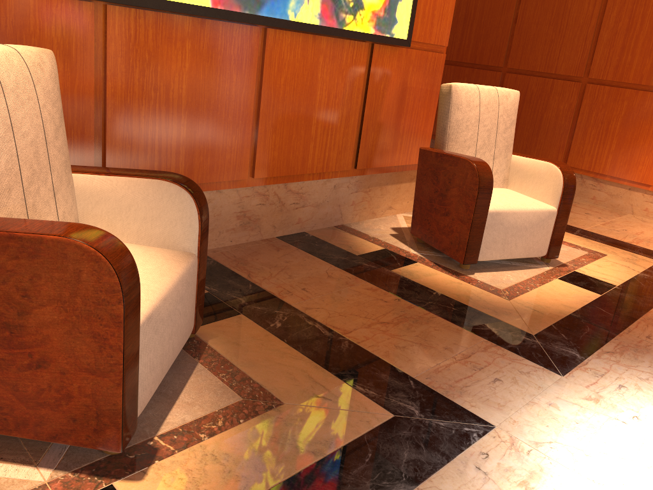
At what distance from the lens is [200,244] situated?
1.92m

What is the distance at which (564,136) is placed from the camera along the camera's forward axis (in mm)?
5256

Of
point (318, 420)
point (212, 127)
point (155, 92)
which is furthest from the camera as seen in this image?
point (212, 127)

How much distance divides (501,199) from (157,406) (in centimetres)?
220

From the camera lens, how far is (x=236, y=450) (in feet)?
5.05

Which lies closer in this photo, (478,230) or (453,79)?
(478,230)

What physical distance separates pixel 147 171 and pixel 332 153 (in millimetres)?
1553

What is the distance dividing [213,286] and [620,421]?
166 cm

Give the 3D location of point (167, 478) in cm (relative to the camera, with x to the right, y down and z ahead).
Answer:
(-40, 64, 141)

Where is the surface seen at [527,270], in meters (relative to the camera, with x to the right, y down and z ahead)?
(1.15, 0.28, 3.22)

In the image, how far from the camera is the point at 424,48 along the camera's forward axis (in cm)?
366

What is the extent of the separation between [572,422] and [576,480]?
29 cm

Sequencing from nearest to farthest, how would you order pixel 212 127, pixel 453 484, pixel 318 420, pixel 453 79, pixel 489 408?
pixel 453 484 < pixel 318 420 < pixel 489 408 < pixel 212 127 < pixel 453 79

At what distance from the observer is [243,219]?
3031mm

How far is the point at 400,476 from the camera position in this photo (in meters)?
1.52

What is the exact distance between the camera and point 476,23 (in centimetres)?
573

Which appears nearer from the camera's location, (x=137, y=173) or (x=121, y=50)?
(x=137, y=173)

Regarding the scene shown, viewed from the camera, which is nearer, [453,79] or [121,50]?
[121,50]

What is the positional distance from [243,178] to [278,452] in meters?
1.63

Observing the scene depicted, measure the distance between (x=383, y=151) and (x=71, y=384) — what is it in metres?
2.63

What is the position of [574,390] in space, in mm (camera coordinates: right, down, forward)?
(900, 608, 2048)

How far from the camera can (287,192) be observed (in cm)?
320

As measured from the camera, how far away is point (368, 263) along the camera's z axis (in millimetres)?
3025
